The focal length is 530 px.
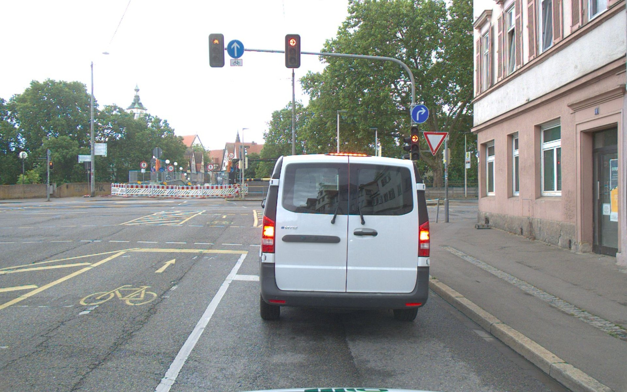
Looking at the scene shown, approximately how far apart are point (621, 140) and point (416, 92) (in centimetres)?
4349

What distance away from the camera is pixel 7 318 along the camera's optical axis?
6.10 metres

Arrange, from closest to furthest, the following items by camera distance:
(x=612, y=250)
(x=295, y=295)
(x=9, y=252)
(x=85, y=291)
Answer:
(x=295, y=295)
(x=85, y=291)
(x=612, y=250)
(x=9, y=252)

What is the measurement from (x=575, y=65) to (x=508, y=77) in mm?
4069

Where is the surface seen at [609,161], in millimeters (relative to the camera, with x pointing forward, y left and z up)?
(11436, -6304, 651)

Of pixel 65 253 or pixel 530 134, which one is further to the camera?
pixel 530 134

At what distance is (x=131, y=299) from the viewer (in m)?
7.18

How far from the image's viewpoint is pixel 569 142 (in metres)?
12.1

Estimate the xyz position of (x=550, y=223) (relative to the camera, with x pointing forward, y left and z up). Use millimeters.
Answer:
(13176, -5781, -732)

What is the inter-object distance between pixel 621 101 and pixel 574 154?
6.83 ft

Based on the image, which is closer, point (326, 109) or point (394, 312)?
point (394, 312)

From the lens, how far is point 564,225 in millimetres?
12350

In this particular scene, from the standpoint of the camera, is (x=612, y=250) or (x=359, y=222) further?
(x=612, y=250)

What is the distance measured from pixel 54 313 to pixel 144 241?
7198mm

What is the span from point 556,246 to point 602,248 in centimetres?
137

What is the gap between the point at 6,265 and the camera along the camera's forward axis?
9.60 meters

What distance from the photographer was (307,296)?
5390 millimetres

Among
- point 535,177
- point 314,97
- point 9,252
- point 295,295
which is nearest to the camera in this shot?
point 295,295

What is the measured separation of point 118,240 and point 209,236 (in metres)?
2.54

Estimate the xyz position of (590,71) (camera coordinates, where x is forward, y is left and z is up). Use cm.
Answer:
(1110, -572, 244)

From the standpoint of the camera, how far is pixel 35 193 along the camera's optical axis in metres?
44.7

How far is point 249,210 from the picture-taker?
26881mm

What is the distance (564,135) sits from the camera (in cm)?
1234
